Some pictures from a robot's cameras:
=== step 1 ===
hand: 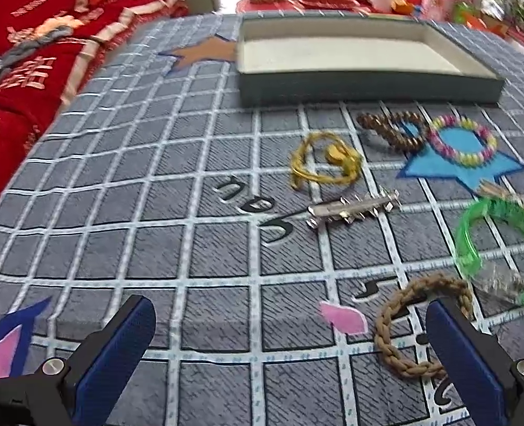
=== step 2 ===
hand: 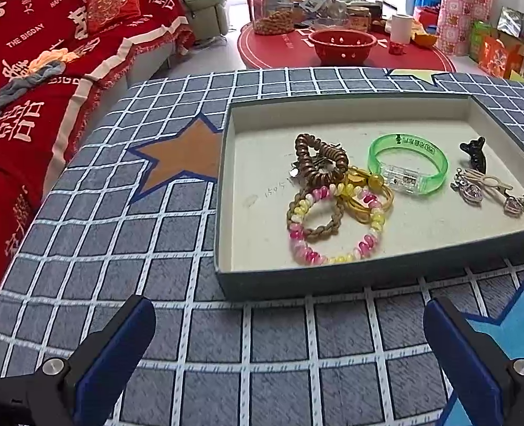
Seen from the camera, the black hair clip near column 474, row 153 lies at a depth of 256 mm.
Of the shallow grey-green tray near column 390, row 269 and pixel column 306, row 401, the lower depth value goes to pixel column 306, row 401.
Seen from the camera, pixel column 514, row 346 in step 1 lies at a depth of 119 mm.
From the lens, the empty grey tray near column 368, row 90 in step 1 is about 268 mm away.
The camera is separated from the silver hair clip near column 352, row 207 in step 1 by 185 mm.
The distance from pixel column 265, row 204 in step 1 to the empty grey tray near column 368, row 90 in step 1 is 157 mm.
